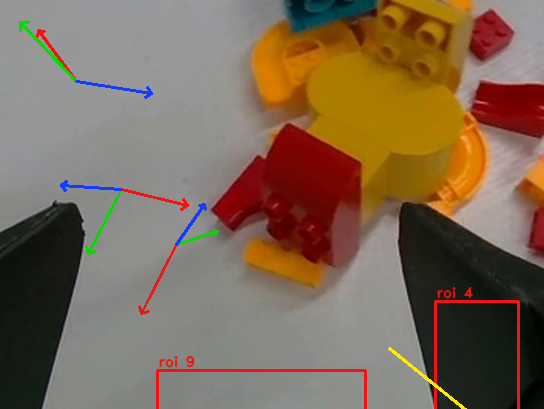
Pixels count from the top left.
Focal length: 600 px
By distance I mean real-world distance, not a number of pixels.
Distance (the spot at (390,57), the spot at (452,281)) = 143 millimeters
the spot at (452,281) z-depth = 111 millimeters
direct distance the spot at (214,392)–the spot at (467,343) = 164 millimeters
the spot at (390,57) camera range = 234 millimeters
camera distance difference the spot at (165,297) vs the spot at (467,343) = 158 millimeters
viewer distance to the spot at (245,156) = 274 millimeters
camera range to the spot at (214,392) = 249 millimeters
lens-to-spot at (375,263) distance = 253 millimeters
